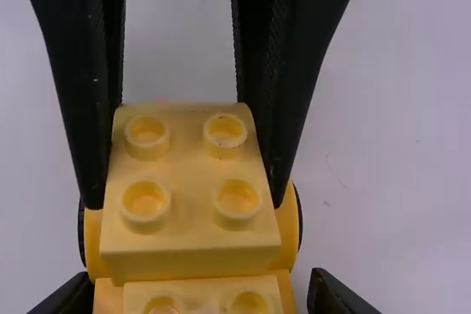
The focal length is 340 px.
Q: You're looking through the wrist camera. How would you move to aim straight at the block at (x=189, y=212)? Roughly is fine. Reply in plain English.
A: Centering the claw on the block at (x=189, y=212) means moving it 0 cm to the left and 4 cm up.
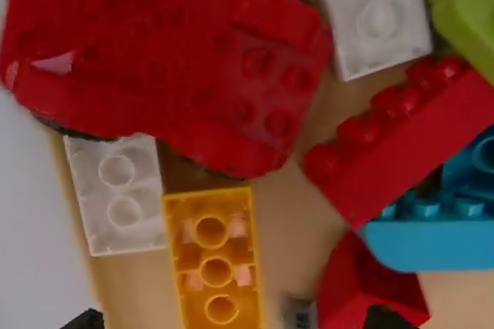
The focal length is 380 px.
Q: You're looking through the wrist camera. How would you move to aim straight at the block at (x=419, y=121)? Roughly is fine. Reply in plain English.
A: Centering the claw on the block at (x=419, y=121) means moving it 6 cm to the right and 4 cm up.
